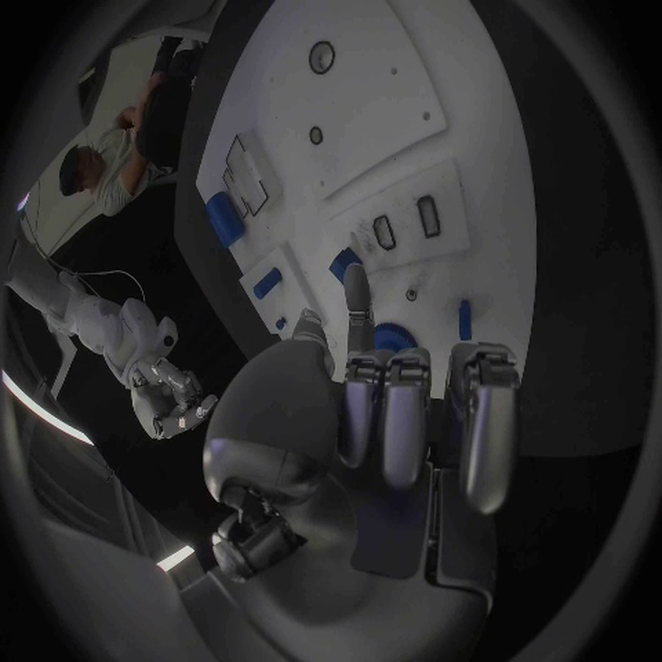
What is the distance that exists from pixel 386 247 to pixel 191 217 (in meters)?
0.448

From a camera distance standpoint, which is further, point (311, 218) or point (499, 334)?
point (311, 218)

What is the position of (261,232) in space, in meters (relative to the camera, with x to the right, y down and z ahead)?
(-0.099, -0.108, 0.231)

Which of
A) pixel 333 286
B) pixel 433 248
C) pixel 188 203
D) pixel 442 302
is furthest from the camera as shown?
pixel 188 203

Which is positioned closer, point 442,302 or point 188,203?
point 442,302

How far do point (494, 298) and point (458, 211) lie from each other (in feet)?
0.221

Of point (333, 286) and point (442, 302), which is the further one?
point (333, 286)

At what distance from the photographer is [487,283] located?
11.9 cm

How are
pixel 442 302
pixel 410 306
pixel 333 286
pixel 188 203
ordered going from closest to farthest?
pixel 442 302, pixel 410 306, pixel 333 286, pixel 188 203

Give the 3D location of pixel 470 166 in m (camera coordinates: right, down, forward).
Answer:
(0.088, -0.086, 0.084)

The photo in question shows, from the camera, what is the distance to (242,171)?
16.5 centimetres

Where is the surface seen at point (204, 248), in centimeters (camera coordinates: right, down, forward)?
(-31.3, -16.2, 37.6)

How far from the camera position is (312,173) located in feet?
0.463

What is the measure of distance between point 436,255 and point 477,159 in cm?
6.5

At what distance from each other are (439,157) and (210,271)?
0.518m

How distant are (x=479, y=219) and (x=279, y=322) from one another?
0.275m

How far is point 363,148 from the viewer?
0.109 m

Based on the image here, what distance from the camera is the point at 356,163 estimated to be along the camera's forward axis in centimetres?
11.9

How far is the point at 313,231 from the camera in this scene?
188 millimetres

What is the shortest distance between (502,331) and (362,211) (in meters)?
0.150

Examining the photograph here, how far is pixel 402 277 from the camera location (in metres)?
0.165

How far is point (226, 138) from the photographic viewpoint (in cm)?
16.6

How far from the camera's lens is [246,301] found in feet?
1.286
